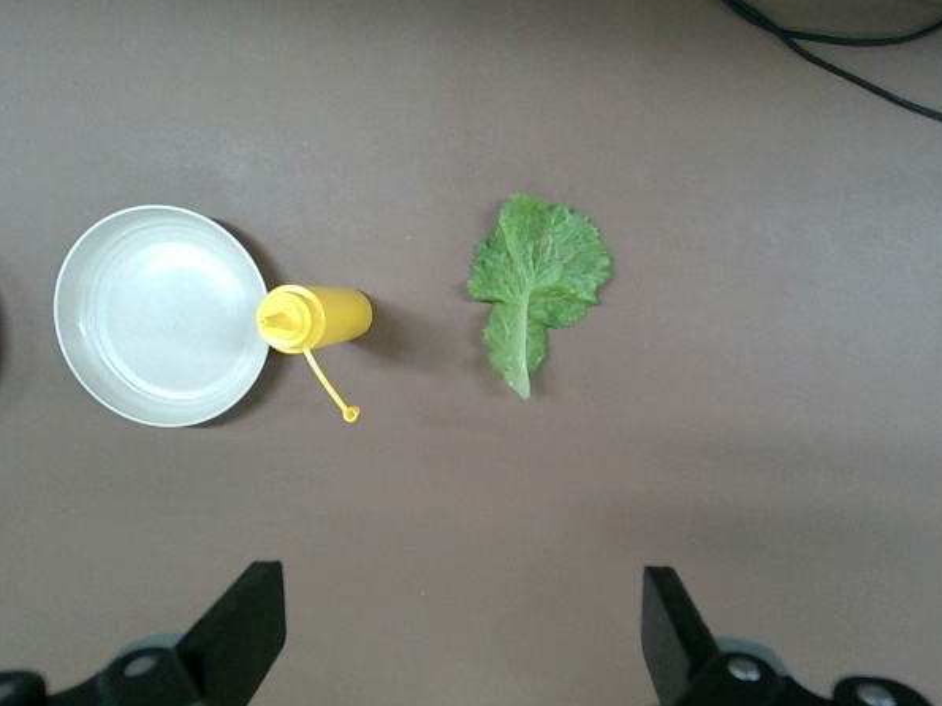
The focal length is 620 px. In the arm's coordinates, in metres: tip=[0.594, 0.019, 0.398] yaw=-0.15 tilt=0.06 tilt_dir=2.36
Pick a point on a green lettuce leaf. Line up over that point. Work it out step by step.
Green lettuce leaf: pixel (542, 266)
Spot straight below the gripper: (512, 389)
Offset right in the picture ~ 0.026 m
Offset up in the picture ~ 0.106 m
Picture right, in the arm's axes = (cos(yaw), sin(yaw)) = (cos(-0.15), sin(-0.15)) = (0.989, -0.149)
Picture up, in the arm's axes = (-sin(yaw), cos(yaw)) = (0.149, 0.989)
Move = offset right * picture right + offset up * picture up = 0.026 * (0.989, -0.149) + 0.106 * (0.149, 0.989) = (0.042, 0.101) m
Goal = tip + move = (0.594, 0.019) + (0.042, 0.101) = (0.636, 0.120) m
Length of the move = sqrt(0.042**2 + 0.101**2) = 0.109 m
Lined up already (within 0.02 m)? 0.109 >= 0.02, so no
